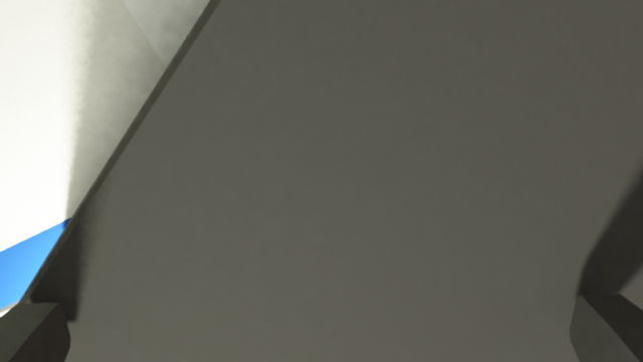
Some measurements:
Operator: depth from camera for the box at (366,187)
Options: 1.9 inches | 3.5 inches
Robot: 3.5 inches
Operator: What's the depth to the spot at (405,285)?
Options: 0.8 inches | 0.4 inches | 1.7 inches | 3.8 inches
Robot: 3.8 inches
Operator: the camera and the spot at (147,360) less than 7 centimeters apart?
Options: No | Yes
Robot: No
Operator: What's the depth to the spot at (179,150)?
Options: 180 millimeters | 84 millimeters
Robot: 84 millimeters
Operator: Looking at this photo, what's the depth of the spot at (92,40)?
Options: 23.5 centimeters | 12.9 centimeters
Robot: 12.9 centimeters
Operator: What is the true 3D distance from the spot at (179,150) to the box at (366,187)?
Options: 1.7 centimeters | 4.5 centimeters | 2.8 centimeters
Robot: 2.8 centimeters
